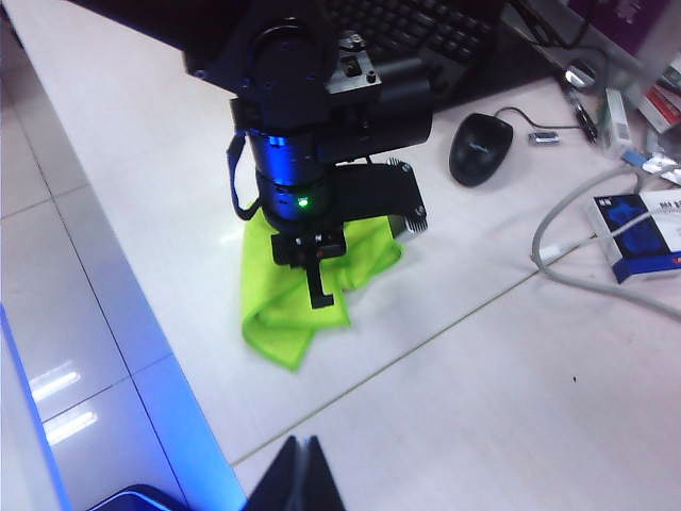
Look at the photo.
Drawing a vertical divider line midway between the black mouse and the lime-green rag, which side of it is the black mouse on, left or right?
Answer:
right
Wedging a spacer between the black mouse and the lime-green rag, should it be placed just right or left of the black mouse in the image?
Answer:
left
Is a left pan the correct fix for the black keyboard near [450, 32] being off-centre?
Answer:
no
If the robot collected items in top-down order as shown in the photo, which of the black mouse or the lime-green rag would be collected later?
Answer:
the lime-green rag
